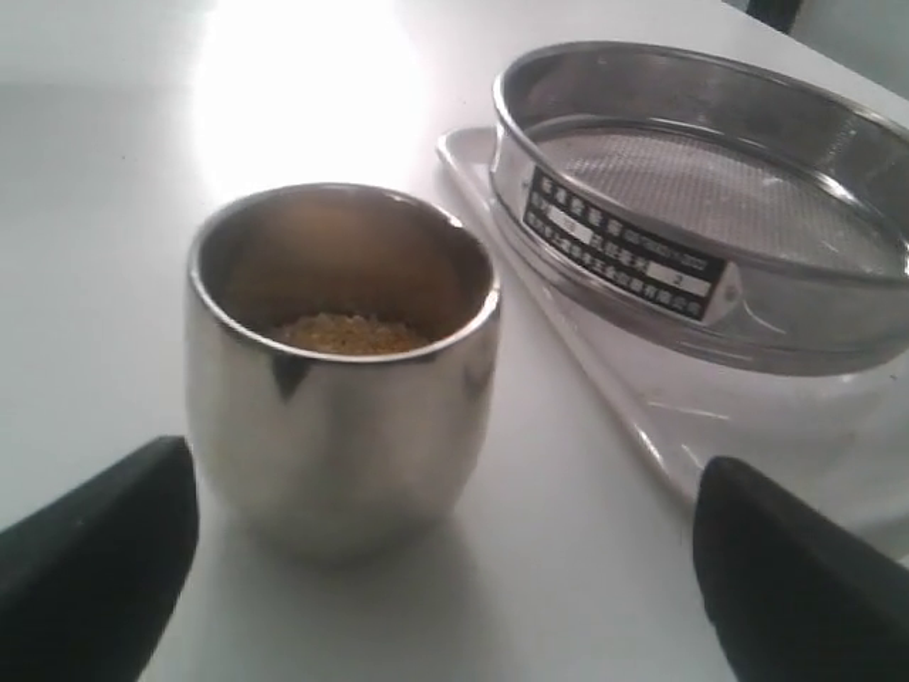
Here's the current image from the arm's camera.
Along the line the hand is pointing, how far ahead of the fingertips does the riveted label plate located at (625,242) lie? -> Approx. 13.4 centimeters
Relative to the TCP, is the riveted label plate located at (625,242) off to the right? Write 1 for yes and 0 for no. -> 1
